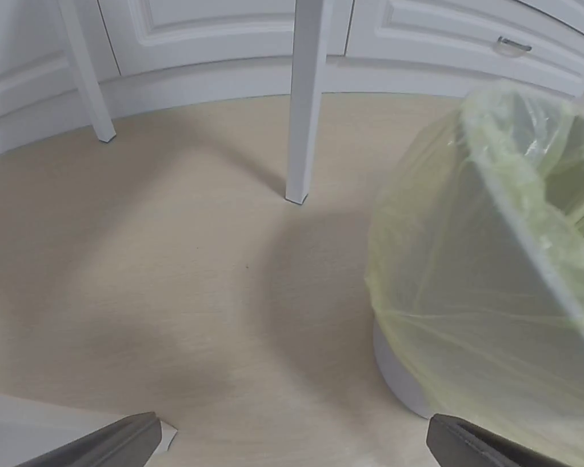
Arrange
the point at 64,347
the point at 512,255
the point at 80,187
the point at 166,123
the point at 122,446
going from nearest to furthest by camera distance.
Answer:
1. the point at 122,446
2. the point at 512,255
3. the point at 64,347
4. the point at 80,187
5. the point at 166,123

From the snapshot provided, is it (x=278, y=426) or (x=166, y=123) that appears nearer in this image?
(x=278, y=426)

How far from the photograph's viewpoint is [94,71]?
0.388 metres

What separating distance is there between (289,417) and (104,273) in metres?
0.277

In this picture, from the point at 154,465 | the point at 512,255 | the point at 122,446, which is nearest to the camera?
the point at 122,446

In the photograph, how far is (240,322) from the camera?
0.994ft

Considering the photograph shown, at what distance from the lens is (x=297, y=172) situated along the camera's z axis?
36.1 cm

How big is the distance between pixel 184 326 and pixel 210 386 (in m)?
0.071

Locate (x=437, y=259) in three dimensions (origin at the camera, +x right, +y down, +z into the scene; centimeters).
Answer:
(6.7, 1.0, 12.7)

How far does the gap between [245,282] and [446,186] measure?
0.253 meters

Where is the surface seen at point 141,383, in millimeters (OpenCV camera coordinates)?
(-155, 149, 257)

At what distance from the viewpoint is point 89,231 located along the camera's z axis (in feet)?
1.195

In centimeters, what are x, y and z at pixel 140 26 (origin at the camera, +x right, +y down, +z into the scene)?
(-23.4, -33.5, 39.3)

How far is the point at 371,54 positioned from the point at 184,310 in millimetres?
553

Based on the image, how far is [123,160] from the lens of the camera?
448mm

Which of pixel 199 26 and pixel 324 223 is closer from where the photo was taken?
pixel 324 223

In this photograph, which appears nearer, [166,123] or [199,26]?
[199,26]

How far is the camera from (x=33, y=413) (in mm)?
221

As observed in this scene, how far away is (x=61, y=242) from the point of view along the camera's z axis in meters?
0.352

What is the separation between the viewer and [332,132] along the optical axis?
510mm

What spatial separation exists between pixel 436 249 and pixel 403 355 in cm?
7.1

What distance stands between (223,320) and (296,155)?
0.203 m

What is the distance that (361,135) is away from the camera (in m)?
0.509
